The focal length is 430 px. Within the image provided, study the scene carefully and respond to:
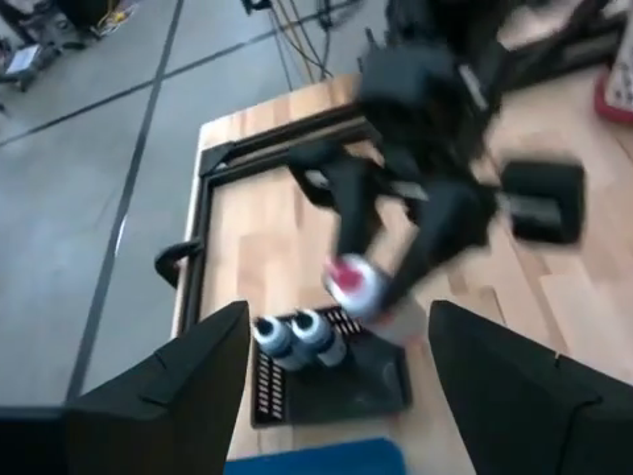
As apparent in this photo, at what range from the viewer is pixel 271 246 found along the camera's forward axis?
1.946ft

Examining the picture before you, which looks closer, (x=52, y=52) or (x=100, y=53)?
(x=100, y=53)

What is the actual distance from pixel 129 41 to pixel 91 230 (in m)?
2.18

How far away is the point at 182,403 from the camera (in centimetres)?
6.1

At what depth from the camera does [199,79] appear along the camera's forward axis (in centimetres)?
280.4

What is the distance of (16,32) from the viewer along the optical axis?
4.11 meters

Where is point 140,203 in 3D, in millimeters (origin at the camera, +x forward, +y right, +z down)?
(2226, -931, -178)

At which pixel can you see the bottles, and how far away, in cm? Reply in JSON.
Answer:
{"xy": [322, 339], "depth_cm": 39.7}

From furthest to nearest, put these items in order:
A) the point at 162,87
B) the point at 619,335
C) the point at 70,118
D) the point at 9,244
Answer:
the point at 70,118 → the point at 162,87 → the point at 9,244 → the point at 619,335

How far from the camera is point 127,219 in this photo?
85.96 inches

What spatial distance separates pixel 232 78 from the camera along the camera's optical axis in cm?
265.0

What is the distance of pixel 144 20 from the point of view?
378.2 cm

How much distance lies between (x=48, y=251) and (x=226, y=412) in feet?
8.58

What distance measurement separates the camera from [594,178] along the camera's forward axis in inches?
19.08

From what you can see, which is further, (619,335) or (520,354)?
(619,335)

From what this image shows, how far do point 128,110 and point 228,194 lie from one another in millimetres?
2634

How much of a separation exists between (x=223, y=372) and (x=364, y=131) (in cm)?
59.6

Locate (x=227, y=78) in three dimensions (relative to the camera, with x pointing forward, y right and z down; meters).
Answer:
(2.677, -0.562, -1.000)
